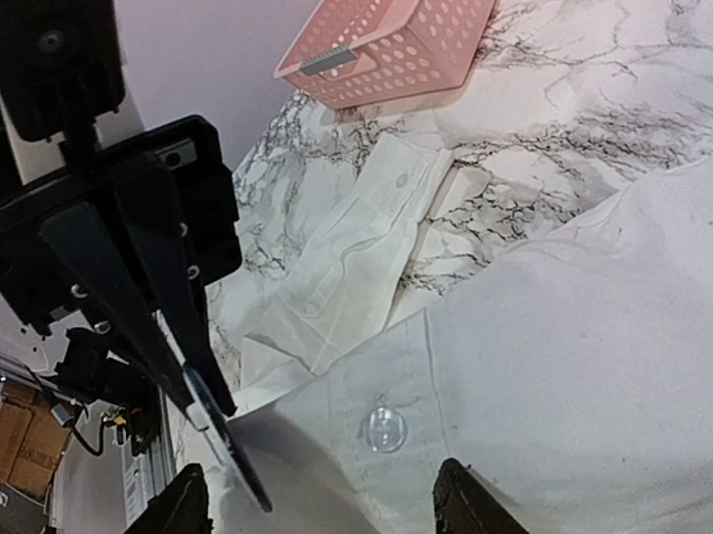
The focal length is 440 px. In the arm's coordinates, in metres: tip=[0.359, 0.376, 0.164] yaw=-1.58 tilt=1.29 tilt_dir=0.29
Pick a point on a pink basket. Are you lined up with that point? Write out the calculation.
Pink basket: pixel (395, 30)
Going straight down, the gripper lands at: (532, 504)
Gap right in the image ≈ 0.042 m (measured in the arm's xy plane; from this camera angle, the point appears left of the landing spot)
Gap up in the image ≈ 0.293 m
Image right, in the arm's axes = (cos(yaw), sin(yaw)) = (cos(-1.58), sin(-1.58)) = (-0.009, -1.000)
Image up, in the arm's axes = (-sin(yaw), cos(yaw)) = (1.000, -0.009)
Move = gap right × image right + gap up × image up = 0.042 × (-0.009, -1.000) + 0.293 × (1.000, -0.009) = (0.293, -0.045) m
New position = tip + move = (0.359, 0.376) + (0.293, -0.045) = (0.652, 0.331) m
Length of the move = √(0.293² + (-0.045)²) = 0.296 m
Lined up (within 0.02 m)? 0.296 ≥ 0.02, so no
